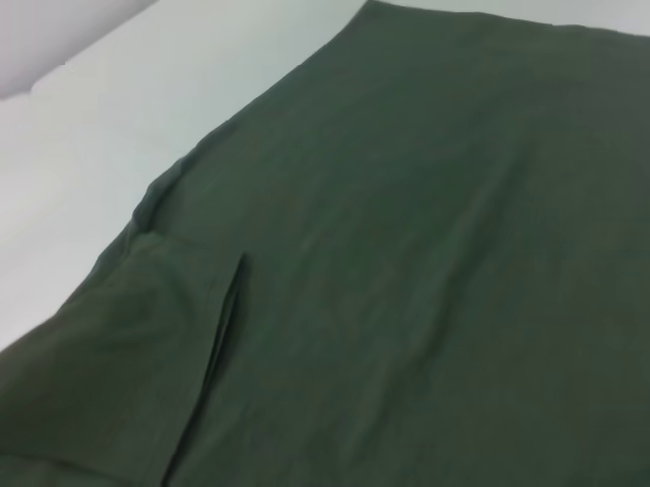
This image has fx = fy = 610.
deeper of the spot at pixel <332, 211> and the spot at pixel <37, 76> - The spot at pixel <37, 76>.
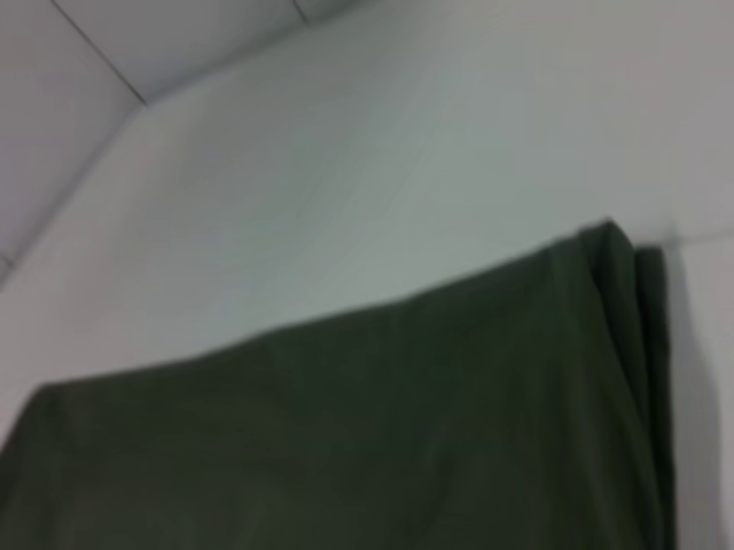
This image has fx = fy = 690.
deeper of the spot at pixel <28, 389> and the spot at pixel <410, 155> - The spot at pixel <28, 389>.
